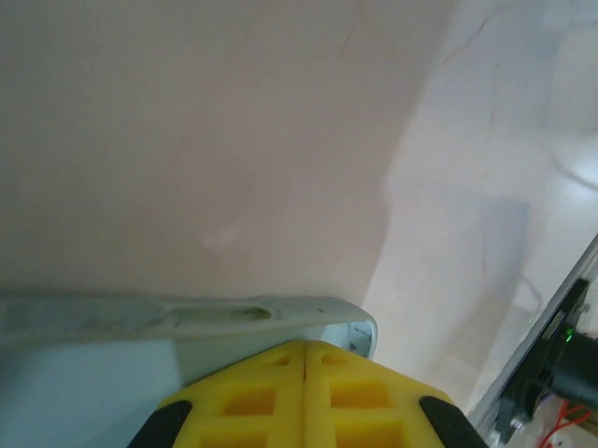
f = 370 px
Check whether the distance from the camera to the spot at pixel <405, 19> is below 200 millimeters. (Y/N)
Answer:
Y.
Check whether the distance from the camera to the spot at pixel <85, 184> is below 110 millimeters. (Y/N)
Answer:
Y.
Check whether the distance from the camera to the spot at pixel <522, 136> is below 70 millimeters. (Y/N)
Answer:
N.
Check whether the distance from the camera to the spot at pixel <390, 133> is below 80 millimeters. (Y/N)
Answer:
N.
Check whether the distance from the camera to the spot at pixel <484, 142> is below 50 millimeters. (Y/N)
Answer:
N.
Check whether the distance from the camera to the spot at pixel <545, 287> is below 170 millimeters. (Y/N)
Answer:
N.
